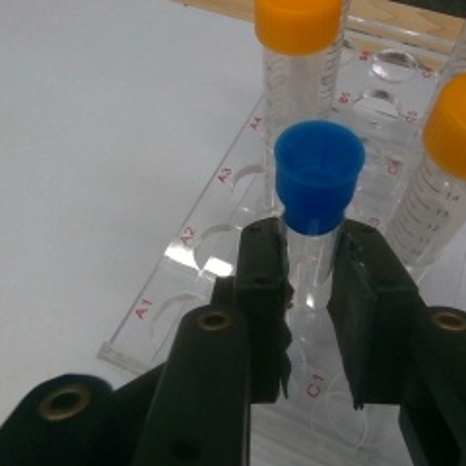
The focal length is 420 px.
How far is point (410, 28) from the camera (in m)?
0.32
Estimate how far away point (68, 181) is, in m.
0.22
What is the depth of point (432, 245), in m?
0.09
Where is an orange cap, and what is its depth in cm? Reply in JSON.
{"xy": [296, 24], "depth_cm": 9.6}
